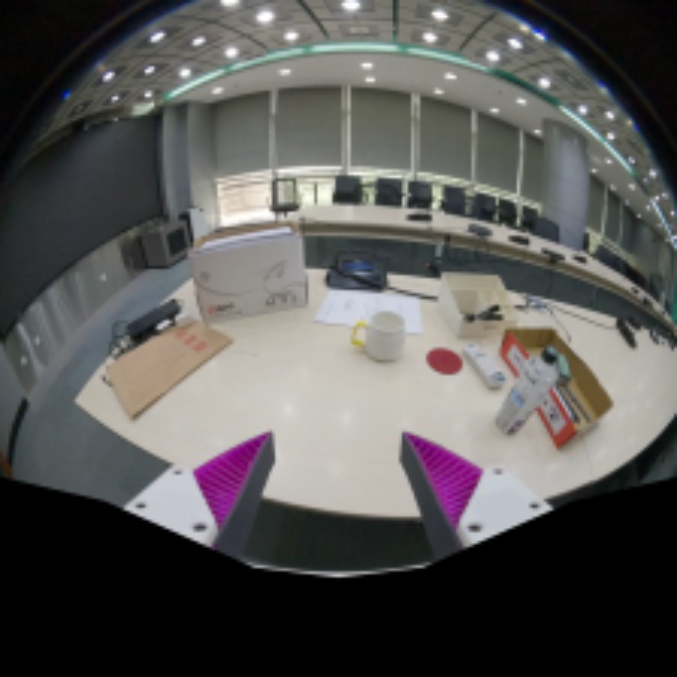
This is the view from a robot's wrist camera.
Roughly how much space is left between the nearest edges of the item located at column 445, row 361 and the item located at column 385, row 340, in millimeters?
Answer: 68 millimetres
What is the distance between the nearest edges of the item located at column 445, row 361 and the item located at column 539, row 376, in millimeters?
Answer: 154 millimetres
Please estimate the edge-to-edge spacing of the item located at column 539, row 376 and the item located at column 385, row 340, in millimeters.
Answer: 246 millimetres
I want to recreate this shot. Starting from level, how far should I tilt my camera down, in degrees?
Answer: 37 degrees
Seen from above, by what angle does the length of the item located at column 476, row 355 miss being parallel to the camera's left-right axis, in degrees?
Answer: 80 degrees
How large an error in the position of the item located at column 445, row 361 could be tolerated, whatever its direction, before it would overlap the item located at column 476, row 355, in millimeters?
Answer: 9 millimetres
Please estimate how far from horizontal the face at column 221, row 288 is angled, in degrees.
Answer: 89 degrees
